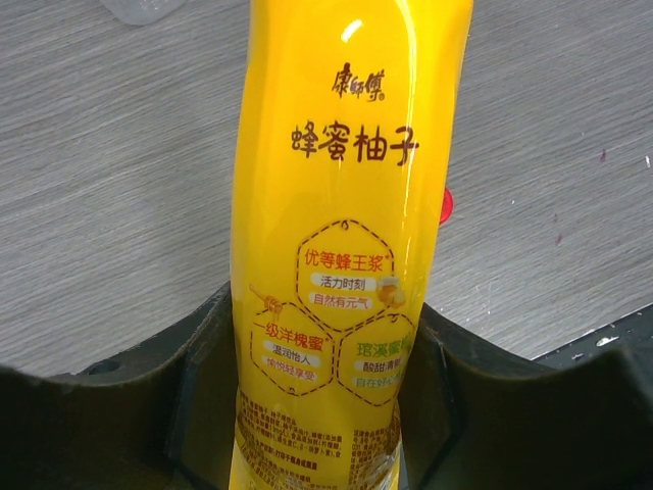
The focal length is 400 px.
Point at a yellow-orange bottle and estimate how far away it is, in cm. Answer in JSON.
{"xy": [352, 82], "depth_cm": 7.3}
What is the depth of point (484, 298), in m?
0.28
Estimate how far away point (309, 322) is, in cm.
8.6
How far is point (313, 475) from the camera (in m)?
0.10
